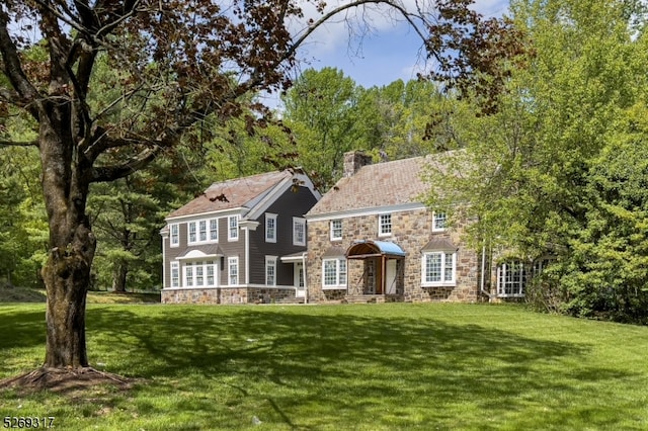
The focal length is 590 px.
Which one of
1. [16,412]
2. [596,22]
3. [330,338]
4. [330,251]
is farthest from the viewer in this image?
[330,251]

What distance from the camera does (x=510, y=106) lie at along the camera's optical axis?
2147 centimetres

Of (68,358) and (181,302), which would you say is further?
(181,302)

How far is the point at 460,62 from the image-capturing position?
938cm

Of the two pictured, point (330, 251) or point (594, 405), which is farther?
point (330, 251)

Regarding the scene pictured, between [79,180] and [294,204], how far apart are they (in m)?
27.0

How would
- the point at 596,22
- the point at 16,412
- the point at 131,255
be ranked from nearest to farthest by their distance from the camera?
the point at 16,412, the point at 596,22, the point at 131,255

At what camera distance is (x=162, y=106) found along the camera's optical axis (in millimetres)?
8938

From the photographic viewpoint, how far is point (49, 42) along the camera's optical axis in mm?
8188

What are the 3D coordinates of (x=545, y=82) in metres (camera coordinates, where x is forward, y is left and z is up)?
(20.77, -7.76, 4.67)

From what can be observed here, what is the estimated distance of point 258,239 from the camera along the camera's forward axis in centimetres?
3312

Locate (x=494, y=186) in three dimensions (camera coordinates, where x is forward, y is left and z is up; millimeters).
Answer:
(22188, -6396, 1082)

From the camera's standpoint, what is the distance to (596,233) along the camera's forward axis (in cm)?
1975

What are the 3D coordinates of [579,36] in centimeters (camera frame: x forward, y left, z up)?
(2342, -1012, 707)

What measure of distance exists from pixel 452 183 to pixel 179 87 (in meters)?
17.4

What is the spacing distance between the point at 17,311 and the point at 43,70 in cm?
744

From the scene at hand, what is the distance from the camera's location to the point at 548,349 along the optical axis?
1220cm

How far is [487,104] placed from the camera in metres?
9.52

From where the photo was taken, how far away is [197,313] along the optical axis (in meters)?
14.8

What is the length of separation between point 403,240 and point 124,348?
1904 centimetres

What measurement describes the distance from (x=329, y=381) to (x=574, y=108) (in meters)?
15.2

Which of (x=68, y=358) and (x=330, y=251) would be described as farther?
(x=330, y=251)

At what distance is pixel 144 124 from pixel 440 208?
16.3 metres
